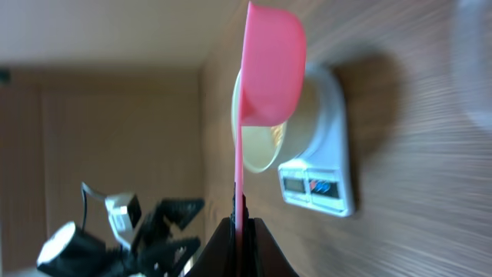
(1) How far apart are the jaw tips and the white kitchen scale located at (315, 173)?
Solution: Distance is 28.7 cm.
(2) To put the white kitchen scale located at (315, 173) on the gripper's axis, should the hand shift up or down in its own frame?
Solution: It's down in the gripper's frame.
